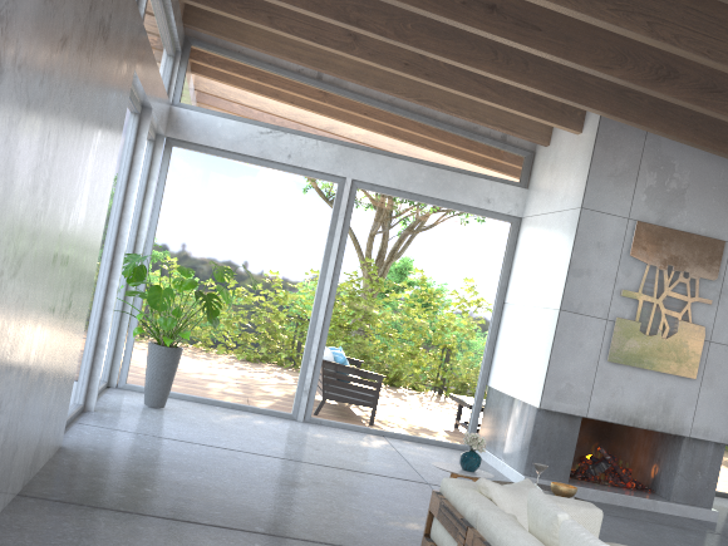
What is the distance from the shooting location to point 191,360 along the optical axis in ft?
39.4

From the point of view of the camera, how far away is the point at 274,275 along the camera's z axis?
39.7 feet

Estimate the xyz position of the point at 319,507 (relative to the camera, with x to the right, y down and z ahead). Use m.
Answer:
(-0.30, 1.59, 7.48)

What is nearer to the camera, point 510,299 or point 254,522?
point 254,522

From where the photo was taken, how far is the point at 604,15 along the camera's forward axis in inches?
286

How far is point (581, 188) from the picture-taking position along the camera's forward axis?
10.4m

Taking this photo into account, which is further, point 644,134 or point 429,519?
point 644,134

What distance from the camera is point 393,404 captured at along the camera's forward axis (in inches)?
483

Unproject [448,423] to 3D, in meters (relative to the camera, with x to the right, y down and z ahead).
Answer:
(0.95, 1.68, 12.33)

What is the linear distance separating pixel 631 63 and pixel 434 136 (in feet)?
13.2

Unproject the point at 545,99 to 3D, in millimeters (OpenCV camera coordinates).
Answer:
(1743, -1659, 10734)

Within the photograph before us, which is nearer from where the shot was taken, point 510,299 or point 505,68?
point 505,68

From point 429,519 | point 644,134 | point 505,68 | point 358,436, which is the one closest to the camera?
point 429,519

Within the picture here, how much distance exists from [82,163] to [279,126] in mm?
5846

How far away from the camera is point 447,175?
1226cm

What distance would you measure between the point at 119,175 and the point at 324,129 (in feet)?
10.4

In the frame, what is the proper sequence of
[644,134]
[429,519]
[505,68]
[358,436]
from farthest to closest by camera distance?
[358,436]
[644,134]
[505,68]
[429,519]

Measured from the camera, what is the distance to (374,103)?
40.0ft

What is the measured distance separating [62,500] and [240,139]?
6.30m

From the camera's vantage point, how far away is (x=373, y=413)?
482 inches

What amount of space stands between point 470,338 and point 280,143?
9.68 feet

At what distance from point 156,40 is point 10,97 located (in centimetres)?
603

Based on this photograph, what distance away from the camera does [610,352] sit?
1030cm
